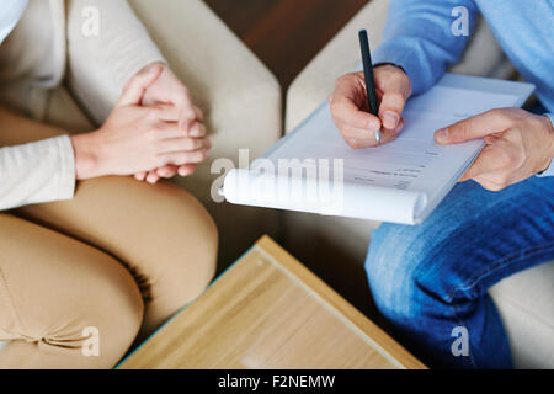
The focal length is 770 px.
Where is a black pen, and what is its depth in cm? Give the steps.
Position in the image: (369, 79)
Edges: (362, 30), (378, 143)
Apparent size = sqrt((378 - 362)**2 + (143 - 30)**2) = 114 px
Actual size ~ 12.5 cm
Depth = focal length * actual size / apparent size = 770 * 12.5 / 114 = 84.4 cm
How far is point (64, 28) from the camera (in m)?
1.033
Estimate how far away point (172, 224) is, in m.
0.979
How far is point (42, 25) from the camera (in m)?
1.023
